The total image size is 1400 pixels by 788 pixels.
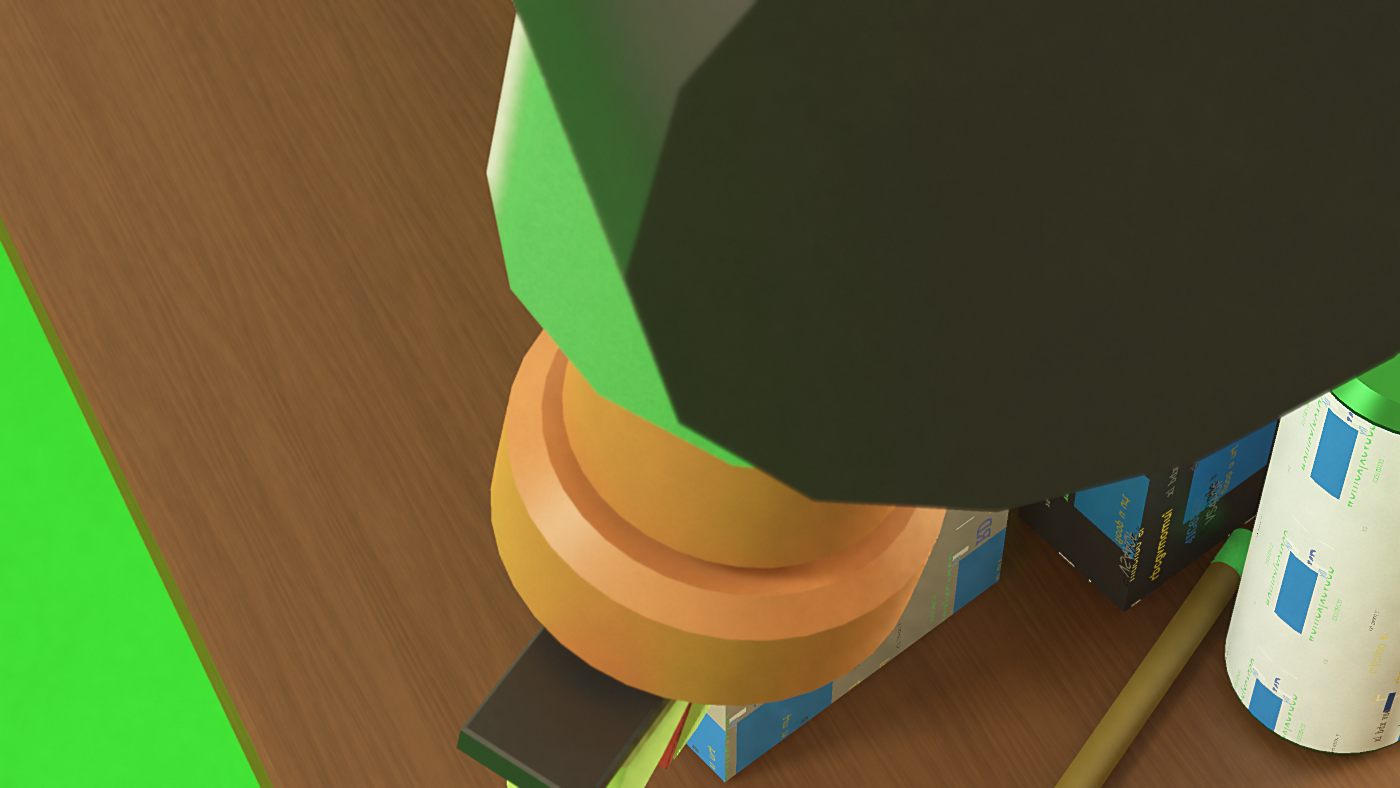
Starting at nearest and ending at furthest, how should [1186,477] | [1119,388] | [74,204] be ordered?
[1119,388], [1186,477], [74,204]

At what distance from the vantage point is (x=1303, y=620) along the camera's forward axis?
683 millimetres

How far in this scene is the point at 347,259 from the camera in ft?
2.704

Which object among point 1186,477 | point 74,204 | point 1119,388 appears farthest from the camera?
point 74,204

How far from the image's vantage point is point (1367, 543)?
2.136 feet

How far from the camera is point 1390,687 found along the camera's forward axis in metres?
0.695

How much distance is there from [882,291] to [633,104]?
3.2 centimetres

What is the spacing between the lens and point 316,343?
2.641ft

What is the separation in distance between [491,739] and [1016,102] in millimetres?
159

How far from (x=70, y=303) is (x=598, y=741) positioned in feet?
1.519

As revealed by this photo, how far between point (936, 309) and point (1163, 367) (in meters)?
0.031

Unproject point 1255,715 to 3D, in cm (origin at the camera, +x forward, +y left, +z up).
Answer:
(72.2, -13.7, -7.9)

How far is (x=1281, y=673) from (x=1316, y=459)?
3.09 inches

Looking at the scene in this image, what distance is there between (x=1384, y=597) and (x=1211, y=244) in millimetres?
408

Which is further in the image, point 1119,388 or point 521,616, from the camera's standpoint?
point 521,616

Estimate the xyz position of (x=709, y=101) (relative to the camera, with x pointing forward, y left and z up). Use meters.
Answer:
(0.240, -0.001, 0.024)

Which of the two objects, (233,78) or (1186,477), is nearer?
(1186,477)

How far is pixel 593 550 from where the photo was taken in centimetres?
37.5

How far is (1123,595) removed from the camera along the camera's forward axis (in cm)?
74.3

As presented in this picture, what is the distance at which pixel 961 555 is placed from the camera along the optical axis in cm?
72.8

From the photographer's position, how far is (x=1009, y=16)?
0.797ft

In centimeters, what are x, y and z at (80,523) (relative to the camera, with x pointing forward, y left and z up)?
(154.2, 32.7, -6.8)
